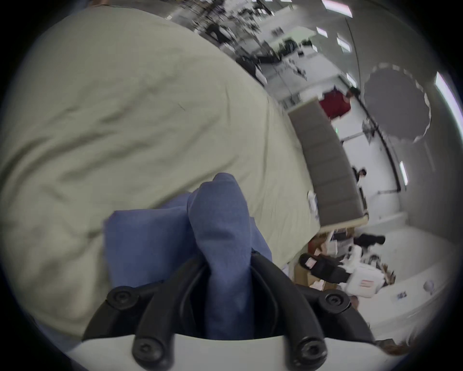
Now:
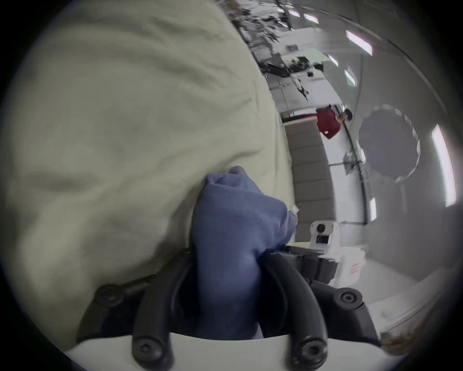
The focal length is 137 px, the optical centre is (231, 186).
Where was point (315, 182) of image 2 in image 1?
[331, 163]
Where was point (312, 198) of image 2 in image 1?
[331, 179]
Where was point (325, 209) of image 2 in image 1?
[347, 187]
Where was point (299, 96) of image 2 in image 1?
[298, 77]
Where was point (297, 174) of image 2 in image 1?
[311, 158]
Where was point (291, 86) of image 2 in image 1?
[287, 69]
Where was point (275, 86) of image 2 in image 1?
[271, 74]
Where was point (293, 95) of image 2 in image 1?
[292, 78]
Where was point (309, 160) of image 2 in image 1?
[320, 141]
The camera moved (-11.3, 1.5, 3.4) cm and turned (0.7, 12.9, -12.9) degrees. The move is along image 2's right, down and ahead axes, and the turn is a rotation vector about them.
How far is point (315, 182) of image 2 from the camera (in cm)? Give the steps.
In image 1: (331, 163)
Lens distortion: too large to triangulate
Depth by eye ≈ 98.5 cm
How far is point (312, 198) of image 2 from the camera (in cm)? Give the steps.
In image 1: (331, 179)
Lens distortion: too large to triangulate
Depth by eye ≈ 96.9 cm
